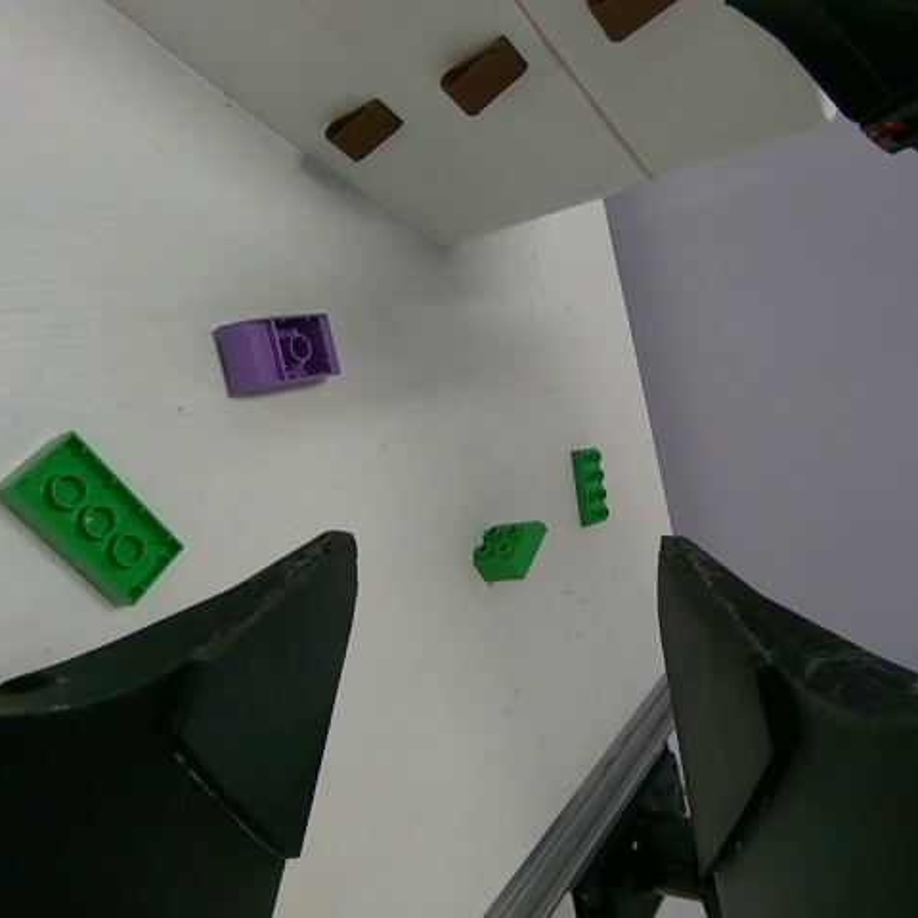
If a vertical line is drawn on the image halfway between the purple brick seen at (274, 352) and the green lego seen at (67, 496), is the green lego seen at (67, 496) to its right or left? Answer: Left
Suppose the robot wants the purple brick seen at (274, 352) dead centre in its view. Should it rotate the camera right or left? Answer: Left
